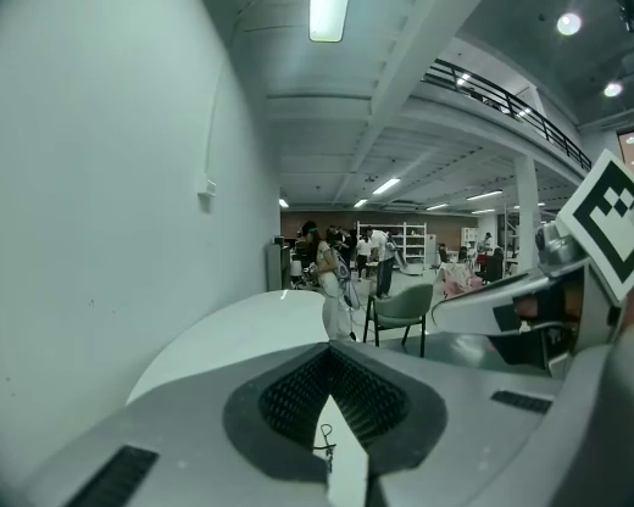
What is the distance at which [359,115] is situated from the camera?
1.650m

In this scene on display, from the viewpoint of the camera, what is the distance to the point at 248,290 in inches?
51.89

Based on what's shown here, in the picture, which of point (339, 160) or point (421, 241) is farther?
point (421, 241)

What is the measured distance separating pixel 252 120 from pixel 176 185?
1.099 m

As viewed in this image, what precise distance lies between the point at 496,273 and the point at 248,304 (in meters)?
4.876

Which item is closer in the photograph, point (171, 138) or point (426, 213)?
point (171, 138)

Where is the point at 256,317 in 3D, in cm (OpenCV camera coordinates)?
(-26.6, 28.1, 77.2)

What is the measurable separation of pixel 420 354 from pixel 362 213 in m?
4.241

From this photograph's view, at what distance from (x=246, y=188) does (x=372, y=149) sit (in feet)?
7.972

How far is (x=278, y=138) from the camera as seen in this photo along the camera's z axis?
236.6 centimetres

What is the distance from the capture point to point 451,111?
1.503m

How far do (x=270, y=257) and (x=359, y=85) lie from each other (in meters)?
1.921

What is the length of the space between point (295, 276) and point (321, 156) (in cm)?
218.1

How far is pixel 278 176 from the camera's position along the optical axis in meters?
2.470

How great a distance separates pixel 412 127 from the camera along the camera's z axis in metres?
1.720

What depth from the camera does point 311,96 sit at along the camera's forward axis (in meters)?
1.582

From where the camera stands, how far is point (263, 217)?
178.5 centimetres

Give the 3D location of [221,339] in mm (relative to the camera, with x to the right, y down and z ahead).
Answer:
(-334, 298, 573)

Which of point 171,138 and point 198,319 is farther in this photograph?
point 198,319

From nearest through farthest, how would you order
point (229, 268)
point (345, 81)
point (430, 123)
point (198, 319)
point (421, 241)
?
point (198, 319) < point (229, 268) < point (345, 81) < point (430, 123) < point (421, 241)

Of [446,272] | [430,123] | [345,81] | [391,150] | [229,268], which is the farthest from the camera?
[446,272]

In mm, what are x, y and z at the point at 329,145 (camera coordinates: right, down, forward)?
(193, -1725, 2691)

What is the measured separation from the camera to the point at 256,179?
150.8cm
